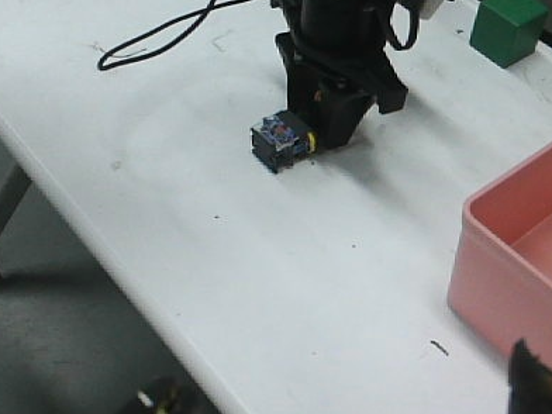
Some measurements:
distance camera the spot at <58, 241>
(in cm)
142.1cm
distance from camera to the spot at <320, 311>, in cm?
48.7cm
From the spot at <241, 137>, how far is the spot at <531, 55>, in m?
0.309m
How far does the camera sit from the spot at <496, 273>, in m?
0.417m
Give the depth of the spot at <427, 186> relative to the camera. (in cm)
56.6cm
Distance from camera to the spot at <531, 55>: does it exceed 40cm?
Yep
